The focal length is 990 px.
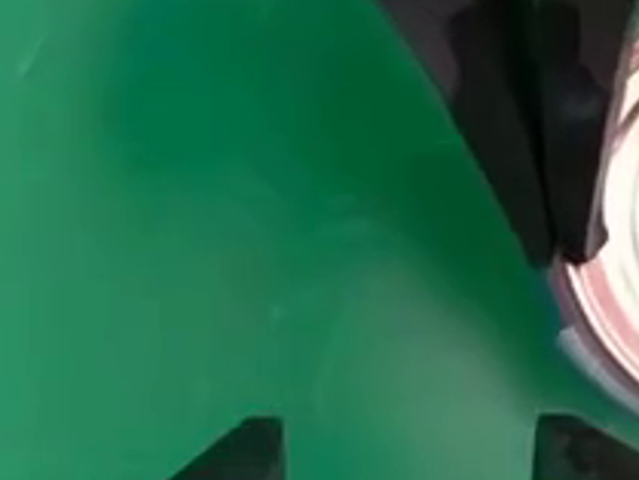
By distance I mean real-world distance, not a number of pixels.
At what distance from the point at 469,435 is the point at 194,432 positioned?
0.06 meters

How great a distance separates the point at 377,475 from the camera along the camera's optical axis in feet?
0.70

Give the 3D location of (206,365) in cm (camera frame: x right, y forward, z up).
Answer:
(-2.5, 21.9, -2.8)

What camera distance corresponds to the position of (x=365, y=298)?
0.730ft

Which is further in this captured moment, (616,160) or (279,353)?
(279,353)

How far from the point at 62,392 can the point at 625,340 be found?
11.9 centimetres

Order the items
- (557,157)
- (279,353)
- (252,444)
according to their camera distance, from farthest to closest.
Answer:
1. (279,353)
2. (557,157)
3. (252,444)

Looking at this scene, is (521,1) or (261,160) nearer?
(521,1)

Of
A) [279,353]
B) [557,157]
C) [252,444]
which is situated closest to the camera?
[252,444]

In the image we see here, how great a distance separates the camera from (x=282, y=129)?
232mm

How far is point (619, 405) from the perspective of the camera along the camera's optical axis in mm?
217

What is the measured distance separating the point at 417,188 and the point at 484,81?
0.07m

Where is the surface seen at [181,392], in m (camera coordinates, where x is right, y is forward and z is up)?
(-0.030, 0.218, -0.034)

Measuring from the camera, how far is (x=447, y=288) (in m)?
0.22

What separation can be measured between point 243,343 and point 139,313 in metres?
0.02

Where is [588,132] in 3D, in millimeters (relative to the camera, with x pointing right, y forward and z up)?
(44, 162, 17)

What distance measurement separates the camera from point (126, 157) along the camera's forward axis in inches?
9.05

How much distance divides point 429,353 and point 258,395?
39 mm

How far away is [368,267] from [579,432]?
127 mm

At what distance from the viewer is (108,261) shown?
0.22 metres

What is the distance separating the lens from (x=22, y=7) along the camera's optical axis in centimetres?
23.8

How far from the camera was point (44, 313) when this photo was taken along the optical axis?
0.22 meters
